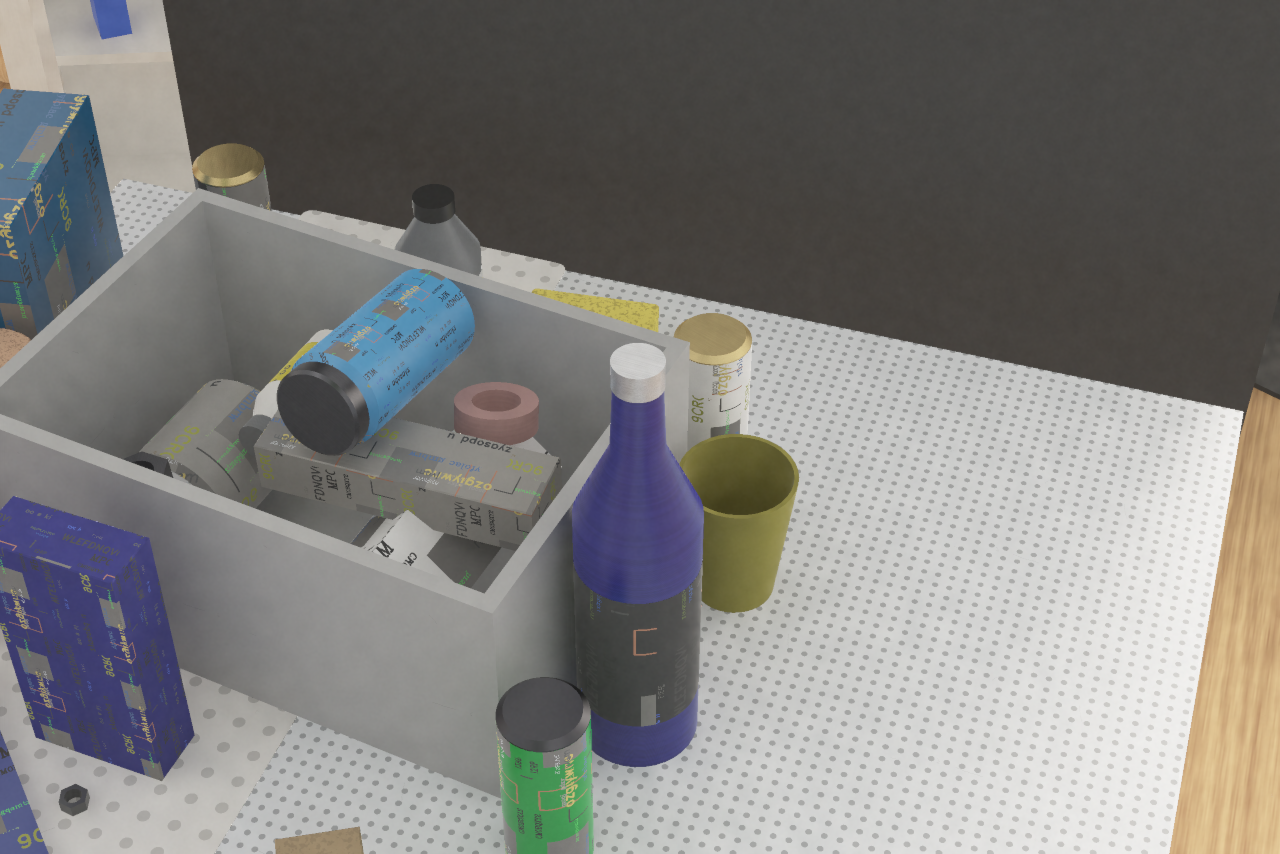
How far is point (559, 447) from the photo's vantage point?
1.412 metres

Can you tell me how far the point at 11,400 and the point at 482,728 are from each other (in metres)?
0.370

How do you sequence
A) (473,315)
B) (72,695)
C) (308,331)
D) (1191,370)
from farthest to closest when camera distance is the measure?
(1191,370)
(308,331)
(473,315)
(72,695)

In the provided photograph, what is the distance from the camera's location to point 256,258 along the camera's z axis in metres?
1.432

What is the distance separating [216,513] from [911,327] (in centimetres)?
72.4

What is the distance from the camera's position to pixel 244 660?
1.286m

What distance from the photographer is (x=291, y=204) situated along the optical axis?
1.860 m

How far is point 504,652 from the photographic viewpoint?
117.2 centimetres

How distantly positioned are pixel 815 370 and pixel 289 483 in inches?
17.34

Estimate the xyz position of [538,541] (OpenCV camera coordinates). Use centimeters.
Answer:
(-5.9, 6.6, 117.7)

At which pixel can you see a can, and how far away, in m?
[545,768], 1.126 m

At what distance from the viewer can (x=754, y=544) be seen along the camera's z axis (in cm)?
131.1

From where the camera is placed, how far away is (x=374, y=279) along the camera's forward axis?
4.558 ft

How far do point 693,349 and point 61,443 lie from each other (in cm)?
41.0

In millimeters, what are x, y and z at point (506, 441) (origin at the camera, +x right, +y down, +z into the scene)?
(-85, 9, 1304)

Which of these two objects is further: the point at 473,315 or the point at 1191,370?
the point at 1191,370

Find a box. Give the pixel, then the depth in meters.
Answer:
(91, 638), 1.184 meters

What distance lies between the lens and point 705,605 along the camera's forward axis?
137.0 cm

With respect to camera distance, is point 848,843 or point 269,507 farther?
point 269,507
